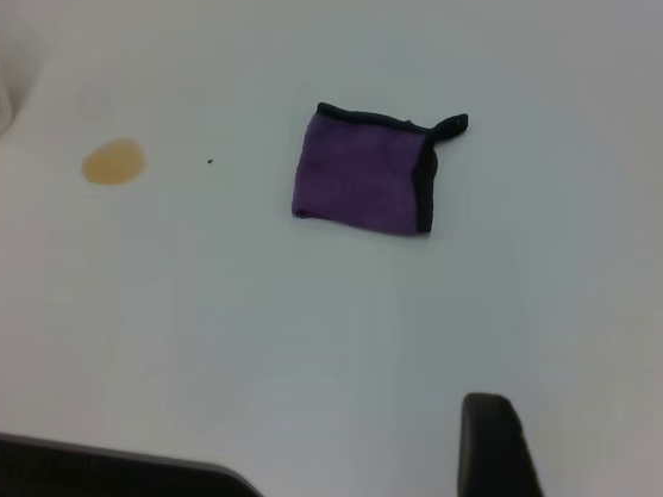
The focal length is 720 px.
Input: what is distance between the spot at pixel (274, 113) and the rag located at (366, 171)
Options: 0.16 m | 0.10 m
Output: 0.10 m
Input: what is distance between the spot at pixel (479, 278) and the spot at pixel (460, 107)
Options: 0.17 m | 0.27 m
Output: 0.17 m
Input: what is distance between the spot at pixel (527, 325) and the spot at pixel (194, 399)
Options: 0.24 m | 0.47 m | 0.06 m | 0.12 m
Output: 0.24 m
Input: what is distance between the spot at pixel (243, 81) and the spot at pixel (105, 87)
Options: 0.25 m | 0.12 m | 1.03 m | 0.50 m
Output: 0.12 m
